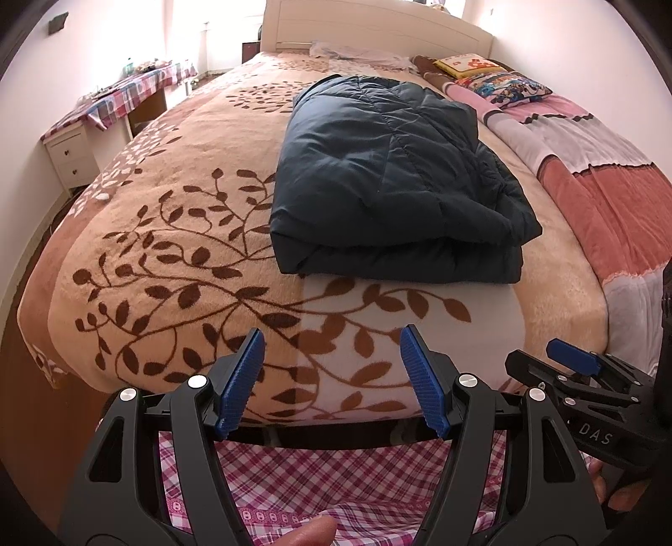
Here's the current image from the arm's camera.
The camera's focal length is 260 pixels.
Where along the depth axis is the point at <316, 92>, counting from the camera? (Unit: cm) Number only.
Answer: 27.9
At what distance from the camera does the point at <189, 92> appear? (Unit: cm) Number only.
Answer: 153.0
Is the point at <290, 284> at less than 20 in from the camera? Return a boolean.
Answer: True
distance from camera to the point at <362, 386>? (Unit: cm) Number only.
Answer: 20.2
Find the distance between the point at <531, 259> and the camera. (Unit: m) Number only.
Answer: 0.299
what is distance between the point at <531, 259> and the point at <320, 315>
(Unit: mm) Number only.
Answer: 325
